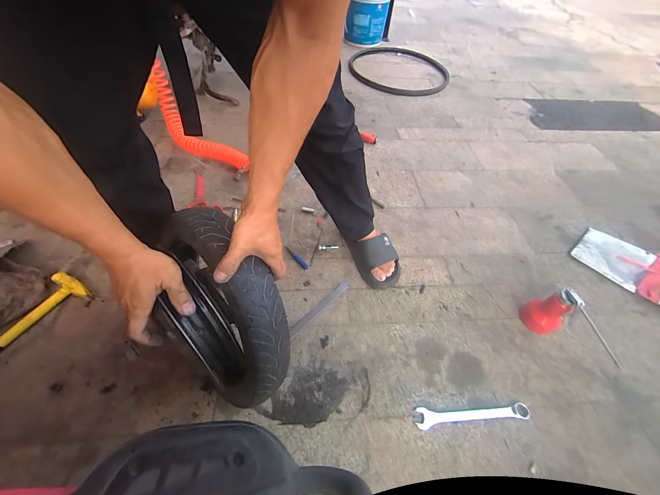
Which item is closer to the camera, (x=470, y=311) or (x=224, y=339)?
(x=224, y=339)

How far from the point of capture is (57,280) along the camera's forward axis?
0.682 m

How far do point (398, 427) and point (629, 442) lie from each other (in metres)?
0.483

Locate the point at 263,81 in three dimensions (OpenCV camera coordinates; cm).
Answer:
(-7.2, -18.0, 30.7)

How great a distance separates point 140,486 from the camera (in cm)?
26.4

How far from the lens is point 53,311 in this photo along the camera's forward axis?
665 mm

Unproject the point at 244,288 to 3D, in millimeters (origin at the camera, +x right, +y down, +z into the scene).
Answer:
(-115, 55, 382)

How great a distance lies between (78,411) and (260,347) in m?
0.469

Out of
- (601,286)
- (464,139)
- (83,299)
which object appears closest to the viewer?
(83,299)

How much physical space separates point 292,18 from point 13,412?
0.838 m

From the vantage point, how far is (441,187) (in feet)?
3.312

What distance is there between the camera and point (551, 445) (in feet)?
1.872

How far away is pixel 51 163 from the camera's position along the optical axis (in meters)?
0.261

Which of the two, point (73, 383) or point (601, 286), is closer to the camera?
point (73, 383)

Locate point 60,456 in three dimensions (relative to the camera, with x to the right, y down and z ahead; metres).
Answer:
(-0.479, 0.372, 0.504)

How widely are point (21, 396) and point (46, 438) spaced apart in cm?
12.0

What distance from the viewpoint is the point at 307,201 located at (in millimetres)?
923

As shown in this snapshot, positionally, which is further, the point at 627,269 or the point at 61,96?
the point at 627,269

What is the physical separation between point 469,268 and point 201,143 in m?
0.986

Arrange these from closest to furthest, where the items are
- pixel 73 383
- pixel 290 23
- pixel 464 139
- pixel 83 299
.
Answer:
1. pixel 290 23
2. pixel 73 383
3. pixel 83 299
4. pixel 464 139

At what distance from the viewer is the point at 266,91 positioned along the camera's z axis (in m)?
0.308

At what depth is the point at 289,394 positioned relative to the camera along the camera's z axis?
1.964ft

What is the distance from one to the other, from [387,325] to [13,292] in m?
0.846
